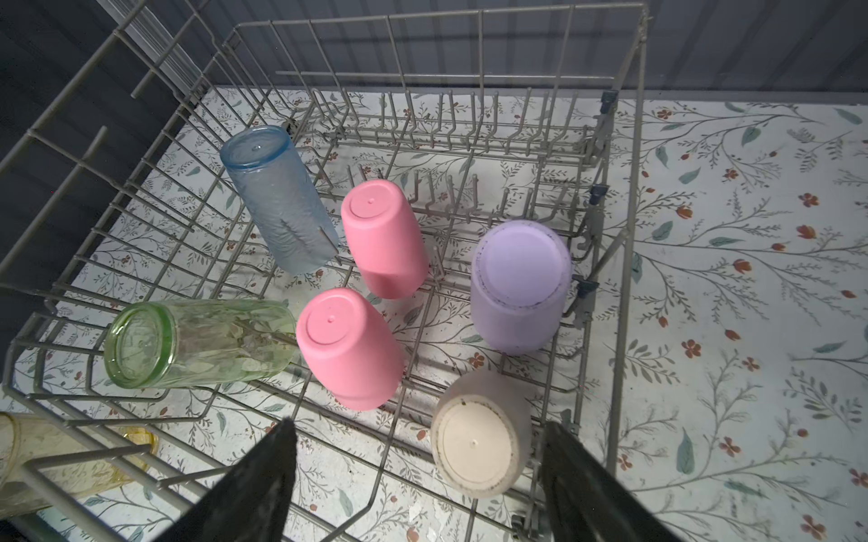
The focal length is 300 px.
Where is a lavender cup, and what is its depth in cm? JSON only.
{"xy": [520, 277], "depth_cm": 18.8}
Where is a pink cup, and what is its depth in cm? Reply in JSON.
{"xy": [381, 226], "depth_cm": 26.9}
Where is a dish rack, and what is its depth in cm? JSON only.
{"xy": [562, 143], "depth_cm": 41.3}
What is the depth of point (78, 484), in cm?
30.3
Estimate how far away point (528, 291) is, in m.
0.184
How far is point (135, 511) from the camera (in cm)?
35.2
